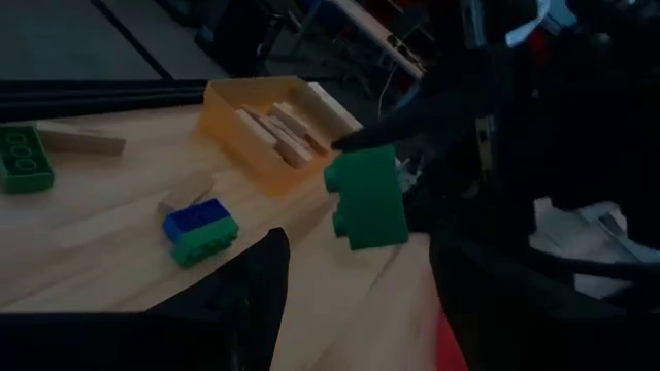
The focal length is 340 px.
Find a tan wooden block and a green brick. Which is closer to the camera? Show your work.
Tan wooden block: pixel (198, 183), depth ≈ 39.9 cm
Green brick: pixel (361, 174), depth ≈ 10.6 cm
Depths: 10.6 < 39.9
Closer to the camera: green brick
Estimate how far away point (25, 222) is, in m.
0.278
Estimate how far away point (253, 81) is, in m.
0.557
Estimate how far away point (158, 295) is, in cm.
30.0
